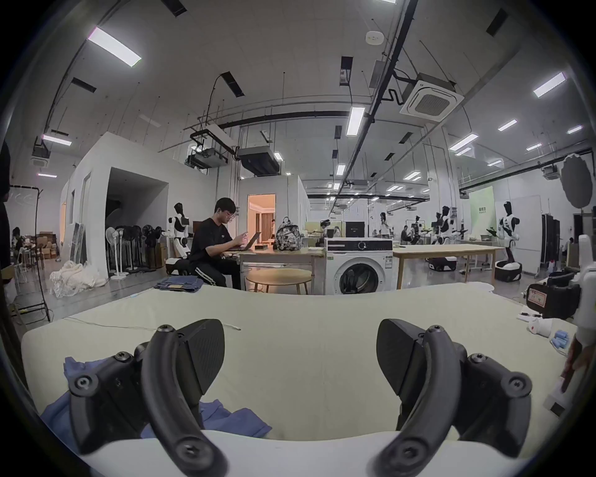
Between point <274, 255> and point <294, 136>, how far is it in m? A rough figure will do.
7.2 m
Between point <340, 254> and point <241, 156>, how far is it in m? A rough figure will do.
5.1 m
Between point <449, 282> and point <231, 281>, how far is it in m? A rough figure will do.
4.0 m
